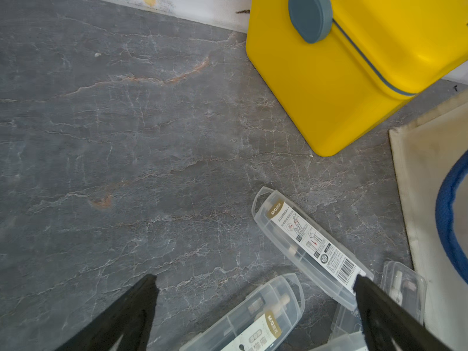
Alignment to the yellow box at column 339, row 82, two components please: lateral and vertical. Answer in meters. A rough figure will do.
Answer:
Go 0.08 meters to the right and 0.08 meters up.
Tell me whether the blue strap at column 445, row 211 is left or right of the end effector.
Answer:
My answer: right.
Report the distance the yellow box at column 339, row 82 lies ahead of the fingertips along the gripper's heading. Answer in meters. A rough figure will do.
Answer:
0.13 meters in the pointing direction.
Would the gripper still be short of the blue strap at column 445, row 211 after advancing 0.2 meters in the direction it points? (Y/N)
Answer:
N.
